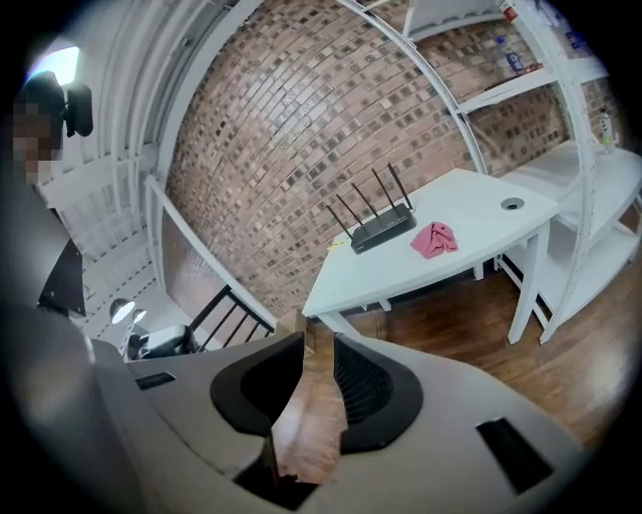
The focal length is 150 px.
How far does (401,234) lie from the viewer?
1.627 ft

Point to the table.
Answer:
(471, 217)

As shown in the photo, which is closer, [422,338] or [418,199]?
[418,199]

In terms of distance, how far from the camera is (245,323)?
5.498ft

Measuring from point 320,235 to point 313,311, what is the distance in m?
0.64

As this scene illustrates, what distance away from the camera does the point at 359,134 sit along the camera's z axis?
2.112 feet

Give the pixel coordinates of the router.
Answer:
(381,228)

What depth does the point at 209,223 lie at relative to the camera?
1.34m

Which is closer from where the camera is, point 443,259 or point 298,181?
point 443,259

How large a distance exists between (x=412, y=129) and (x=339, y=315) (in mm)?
959

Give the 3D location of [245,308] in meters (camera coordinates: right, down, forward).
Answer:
(-0.911, 0.628, 1.667)

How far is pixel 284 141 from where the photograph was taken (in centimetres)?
76.1

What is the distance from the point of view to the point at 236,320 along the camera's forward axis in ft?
5.32

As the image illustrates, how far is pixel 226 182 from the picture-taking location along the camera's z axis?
1025 mm

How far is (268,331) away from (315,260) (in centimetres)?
129.3

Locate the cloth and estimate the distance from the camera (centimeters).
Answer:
(435, 238), 30.7 centimeters

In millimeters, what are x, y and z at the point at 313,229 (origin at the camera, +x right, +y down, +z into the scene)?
(-51, -191, 1047)

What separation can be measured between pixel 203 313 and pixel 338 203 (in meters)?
1.67

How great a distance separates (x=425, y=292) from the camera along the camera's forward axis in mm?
1047

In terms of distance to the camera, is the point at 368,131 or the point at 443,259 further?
the point at 368,131
